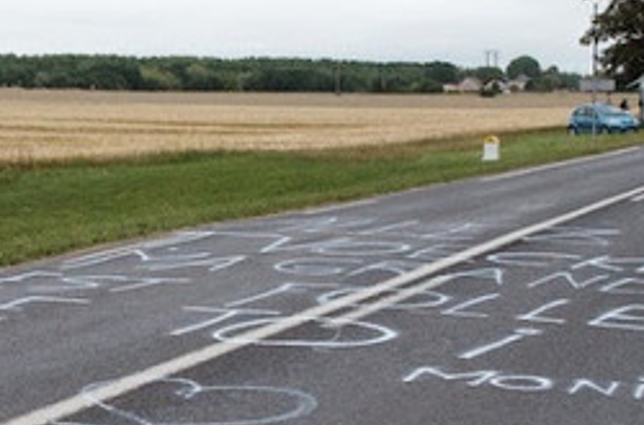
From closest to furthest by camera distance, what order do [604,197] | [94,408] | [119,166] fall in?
[94,408] → [604,197] → [119,166]

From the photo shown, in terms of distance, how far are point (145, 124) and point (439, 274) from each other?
188 ft

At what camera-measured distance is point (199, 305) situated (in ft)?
31.8

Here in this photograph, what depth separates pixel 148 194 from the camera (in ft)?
71.6

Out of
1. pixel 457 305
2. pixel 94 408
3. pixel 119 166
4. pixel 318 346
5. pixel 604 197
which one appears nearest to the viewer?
pixel 94 408

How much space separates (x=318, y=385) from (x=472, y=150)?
34329 millimetres

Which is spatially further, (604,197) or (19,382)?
(604,197)

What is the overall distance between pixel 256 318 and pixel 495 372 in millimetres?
2298

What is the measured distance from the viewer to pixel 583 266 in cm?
1229

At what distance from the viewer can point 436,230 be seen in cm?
1566

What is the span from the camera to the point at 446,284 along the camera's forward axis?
11.0 metres

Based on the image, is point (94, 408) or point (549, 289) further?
point (549, 289)

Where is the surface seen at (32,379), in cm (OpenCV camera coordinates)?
(-168, 97, 685)

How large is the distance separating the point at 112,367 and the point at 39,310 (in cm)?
238

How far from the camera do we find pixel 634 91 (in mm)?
74248

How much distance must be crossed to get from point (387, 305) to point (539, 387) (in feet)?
9.38

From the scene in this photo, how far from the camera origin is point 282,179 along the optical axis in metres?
25.6

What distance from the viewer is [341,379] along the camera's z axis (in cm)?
708

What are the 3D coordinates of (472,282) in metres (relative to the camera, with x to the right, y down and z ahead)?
(1.35, 0.63, 11.16)

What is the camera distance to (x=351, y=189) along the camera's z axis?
74.3 ft

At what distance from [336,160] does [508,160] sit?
14.9ft

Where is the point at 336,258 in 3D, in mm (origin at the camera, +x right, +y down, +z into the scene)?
(141, 490, 12802)
